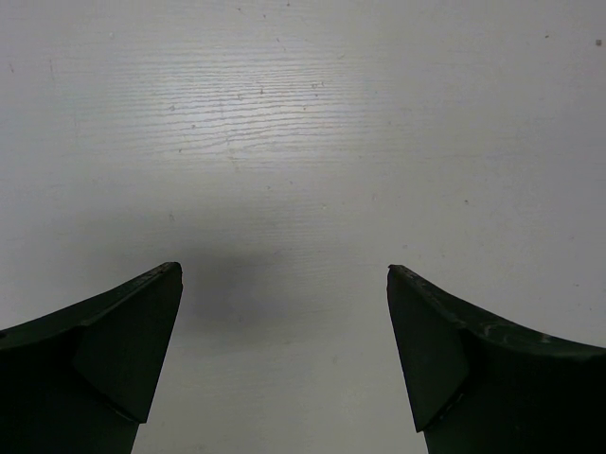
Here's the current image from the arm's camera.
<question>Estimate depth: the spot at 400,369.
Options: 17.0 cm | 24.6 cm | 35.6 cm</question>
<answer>35.6 cm</answer>
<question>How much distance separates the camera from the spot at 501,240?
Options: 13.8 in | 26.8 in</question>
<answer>13.8 in</answer>
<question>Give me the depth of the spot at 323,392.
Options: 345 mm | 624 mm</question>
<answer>345 mm</answer>
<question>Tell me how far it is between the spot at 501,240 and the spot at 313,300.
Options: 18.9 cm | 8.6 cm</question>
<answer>18.9 cm</answer>
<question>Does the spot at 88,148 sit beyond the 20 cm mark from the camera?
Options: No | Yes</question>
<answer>Yes</answer>
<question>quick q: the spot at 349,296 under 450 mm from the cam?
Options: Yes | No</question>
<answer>Yes</answer>
